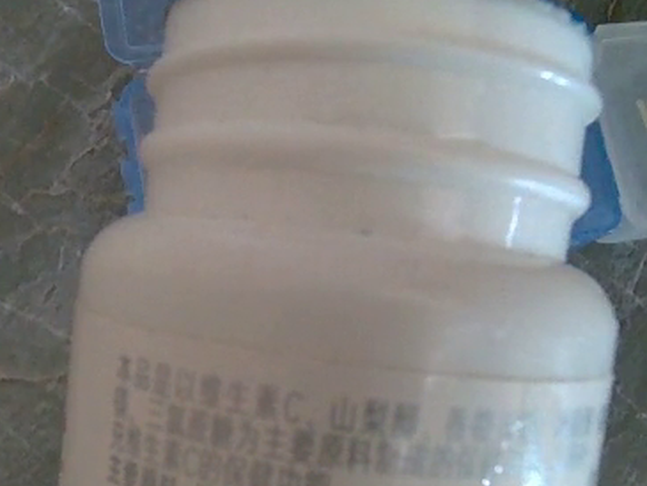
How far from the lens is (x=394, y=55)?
5.4cm

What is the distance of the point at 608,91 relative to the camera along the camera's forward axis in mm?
135

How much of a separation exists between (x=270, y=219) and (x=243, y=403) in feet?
0.047

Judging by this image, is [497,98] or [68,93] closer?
[497,98]

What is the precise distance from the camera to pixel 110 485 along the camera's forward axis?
0.054 m

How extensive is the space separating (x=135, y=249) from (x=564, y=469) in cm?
3.9

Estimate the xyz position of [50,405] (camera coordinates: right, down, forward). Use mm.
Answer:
(-50, 29, 122)

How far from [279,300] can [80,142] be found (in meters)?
0.099

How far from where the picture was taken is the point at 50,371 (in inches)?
4.86

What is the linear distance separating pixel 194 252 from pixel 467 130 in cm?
2.3

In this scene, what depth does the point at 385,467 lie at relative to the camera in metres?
0.049

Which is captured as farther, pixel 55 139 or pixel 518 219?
pixel 55 139

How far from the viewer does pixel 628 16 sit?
0.551ft

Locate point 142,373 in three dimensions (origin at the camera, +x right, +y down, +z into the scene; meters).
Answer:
(-0.014, 0.010, 0.054)

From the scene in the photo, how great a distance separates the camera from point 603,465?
13.9 cm

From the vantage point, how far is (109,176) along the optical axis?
0.135m

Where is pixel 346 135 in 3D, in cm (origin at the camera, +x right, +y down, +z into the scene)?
(0.2, -0.8, 5.3)

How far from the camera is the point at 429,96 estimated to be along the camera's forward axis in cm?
5.4

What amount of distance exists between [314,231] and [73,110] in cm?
10.0

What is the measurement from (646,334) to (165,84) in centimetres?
12.3
